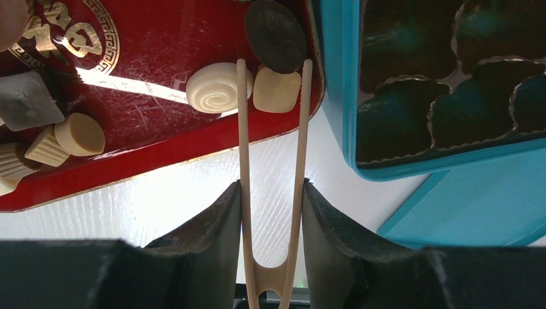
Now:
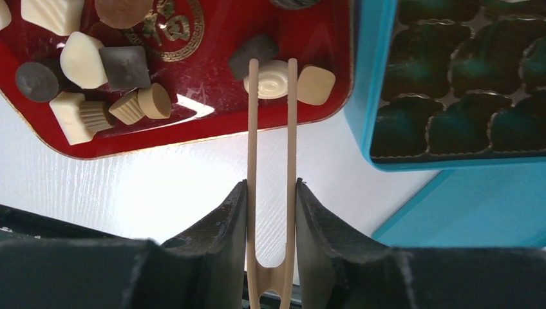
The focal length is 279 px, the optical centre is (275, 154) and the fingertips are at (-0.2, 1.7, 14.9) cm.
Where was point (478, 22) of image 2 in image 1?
out of view
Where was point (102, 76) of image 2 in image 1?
out of view
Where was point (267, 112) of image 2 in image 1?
[223, 129]
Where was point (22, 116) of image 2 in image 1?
out of view
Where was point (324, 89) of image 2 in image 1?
[290, 92]
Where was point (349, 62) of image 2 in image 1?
[315, 57]
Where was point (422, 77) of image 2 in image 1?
[416, 51]
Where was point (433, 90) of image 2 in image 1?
[432, 68]
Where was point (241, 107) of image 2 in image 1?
[194, 126]
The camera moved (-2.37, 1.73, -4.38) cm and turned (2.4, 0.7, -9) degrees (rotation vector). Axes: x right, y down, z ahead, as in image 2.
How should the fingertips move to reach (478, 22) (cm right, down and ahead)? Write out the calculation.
Match in image 1: out of view, so can't triangulate
Estimated depth: about 13.9 cm
Right of the camera: about 10.3 cm
Down from the camera: about -6.7 cm
From the fingertips = (right, down, depth) - fingertips = (10.3, -6.7, 13.9) - (-0.2, 1.7, 14.9) = (10.5, -8.4, -1.0) cm
Between the fingers? no
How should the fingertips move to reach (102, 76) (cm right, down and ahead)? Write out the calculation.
Match in image 1: out of view, so can't triangulate
Estimated depth: about 17.9 cm
Right of the camera: about -11.3 cm
Down from the camera: about -5.1 cm
From the fingertips = (right, down, depth) - fingertips = (-11.3, -5.1, 17.9) - (-0.2, 1.7, 14.9) = (-11.1, -6.8, 3.0) cm
Between the fingers? no
